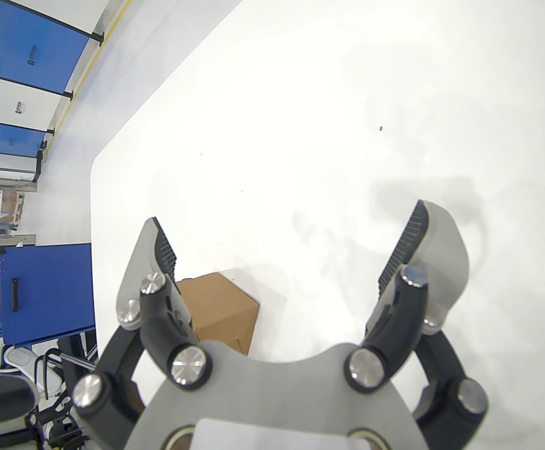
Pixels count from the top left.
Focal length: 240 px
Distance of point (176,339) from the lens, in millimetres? approximately 73 mm
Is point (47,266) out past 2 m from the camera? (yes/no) no
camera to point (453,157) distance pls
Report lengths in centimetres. approximately 16.7 cm
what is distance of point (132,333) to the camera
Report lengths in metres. approximately 0.082 m
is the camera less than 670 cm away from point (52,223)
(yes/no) yes
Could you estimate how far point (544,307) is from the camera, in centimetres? approximately 13.8 cm
